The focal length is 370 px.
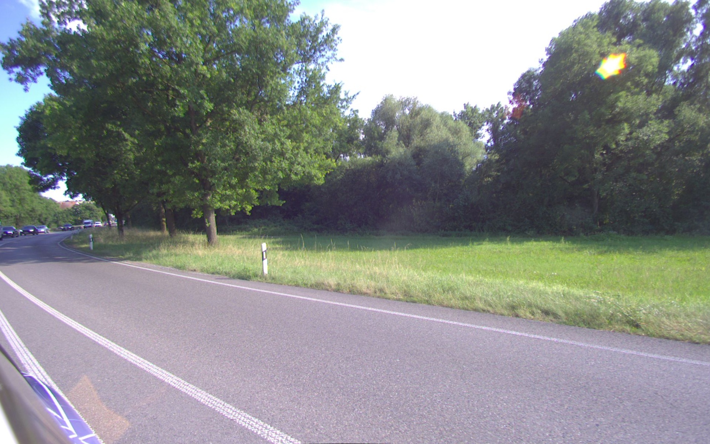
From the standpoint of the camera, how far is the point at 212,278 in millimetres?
10370

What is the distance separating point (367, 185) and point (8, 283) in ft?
102

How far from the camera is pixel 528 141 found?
3028cm

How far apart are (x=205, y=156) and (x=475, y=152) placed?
54.6 metres

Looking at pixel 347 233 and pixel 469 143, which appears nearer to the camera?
pixel 347 233

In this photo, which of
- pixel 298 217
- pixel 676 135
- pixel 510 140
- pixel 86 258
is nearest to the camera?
pixel 86 258

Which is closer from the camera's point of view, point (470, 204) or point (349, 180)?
point (470, 204)

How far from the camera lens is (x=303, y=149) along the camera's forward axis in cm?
2152

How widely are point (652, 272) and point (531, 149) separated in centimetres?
1924

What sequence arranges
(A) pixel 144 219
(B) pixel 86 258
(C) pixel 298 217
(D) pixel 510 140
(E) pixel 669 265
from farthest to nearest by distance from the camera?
(A) pixel 144 219
(C) pixel 298 217
(D) pixel 510 140
(B) pixel 86 258
(E) pixel 669 265

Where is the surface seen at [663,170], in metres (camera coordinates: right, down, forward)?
(21.91, -3.41, 25.75)

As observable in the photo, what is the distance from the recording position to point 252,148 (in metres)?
15.9

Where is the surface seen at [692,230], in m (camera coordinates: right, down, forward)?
(23.36, 0.64, 25.14)

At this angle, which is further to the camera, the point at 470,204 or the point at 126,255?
the point at 470,204

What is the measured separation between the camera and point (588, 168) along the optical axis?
1100 inches

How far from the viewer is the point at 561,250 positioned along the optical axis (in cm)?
2015

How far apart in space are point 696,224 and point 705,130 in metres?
6.13

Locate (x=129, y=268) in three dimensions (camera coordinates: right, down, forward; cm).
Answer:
(-796, 169, 1333)

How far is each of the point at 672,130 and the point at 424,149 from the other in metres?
20.0

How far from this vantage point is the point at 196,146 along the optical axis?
59.4 feet

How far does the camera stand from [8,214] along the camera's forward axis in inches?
3061

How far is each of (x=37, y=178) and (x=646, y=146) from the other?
4523 centimetres

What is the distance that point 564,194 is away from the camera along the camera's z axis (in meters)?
29.6
